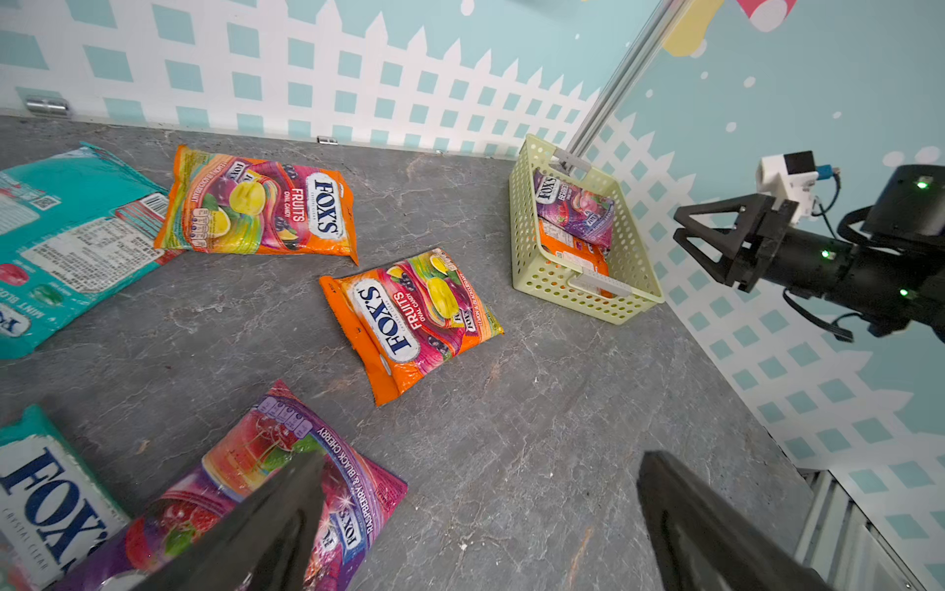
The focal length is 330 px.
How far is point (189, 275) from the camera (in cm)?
30.1
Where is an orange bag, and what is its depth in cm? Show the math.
Position in the image: (411, 314)
Edge pixels: (350, 341), (470, 285)
Size in the image = √((470 − 350)² + (341 − 285)²) = 132 px
Real size ≈ 15.2 cm
Depth = focal length × real size / size in the image = 330 × 15.2 / 132 = 38.0 cm
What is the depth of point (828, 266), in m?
0.318
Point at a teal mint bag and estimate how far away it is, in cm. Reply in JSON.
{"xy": [103, 206], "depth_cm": 27.9}
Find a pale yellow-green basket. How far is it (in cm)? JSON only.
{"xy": [546, 276], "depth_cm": 43.6}
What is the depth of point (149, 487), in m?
0.217
